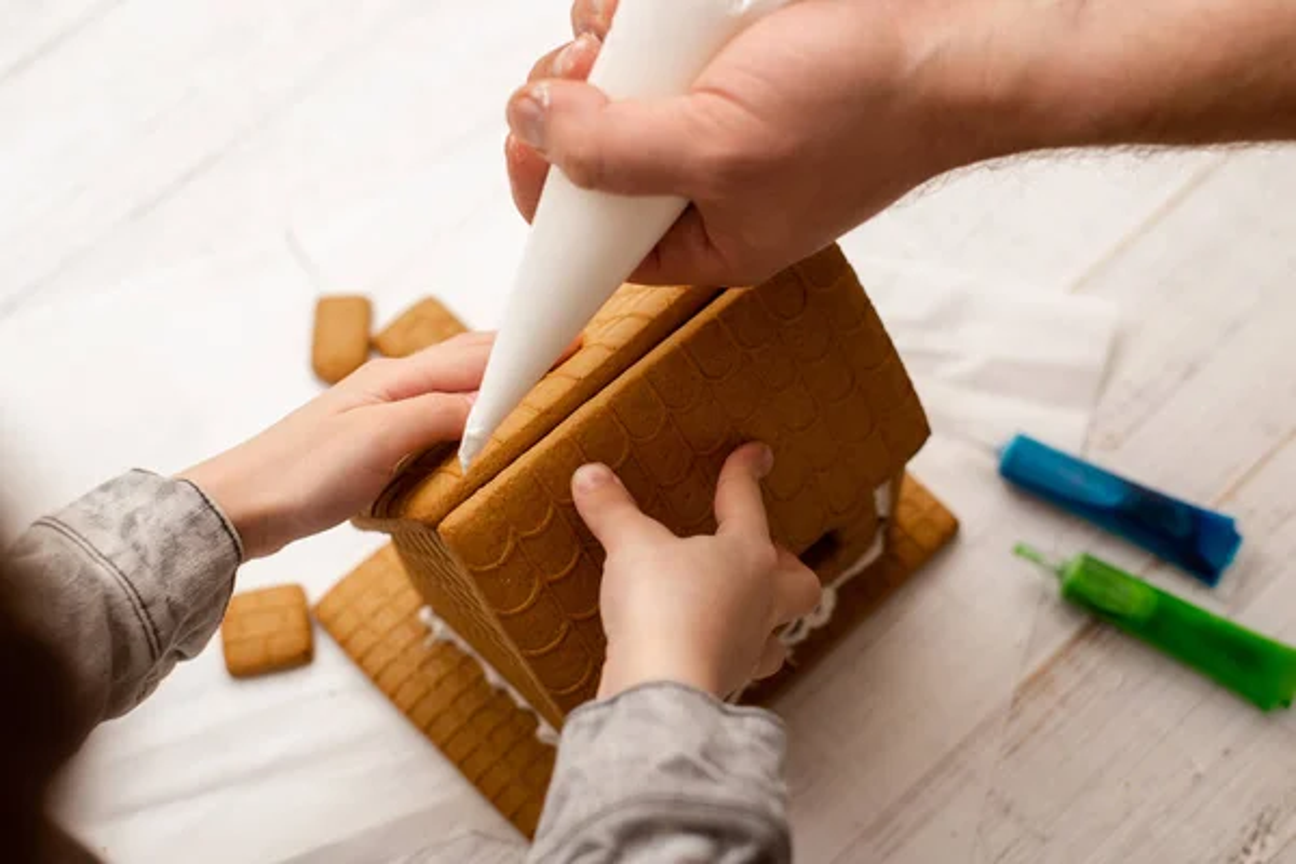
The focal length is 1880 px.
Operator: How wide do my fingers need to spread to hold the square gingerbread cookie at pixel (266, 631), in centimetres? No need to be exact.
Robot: 4 centimetres.
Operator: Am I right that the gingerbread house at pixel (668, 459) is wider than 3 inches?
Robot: Yes.
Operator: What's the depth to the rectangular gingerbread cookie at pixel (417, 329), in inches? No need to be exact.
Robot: 32 inches.
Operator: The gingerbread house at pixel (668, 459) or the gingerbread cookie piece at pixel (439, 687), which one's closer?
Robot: The gingerbread house.
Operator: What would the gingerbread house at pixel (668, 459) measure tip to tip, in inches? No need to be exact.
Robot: 8 inches.
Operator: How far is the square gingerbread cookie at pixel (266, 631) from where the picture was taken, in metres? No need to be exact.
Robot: 0.77 metres.
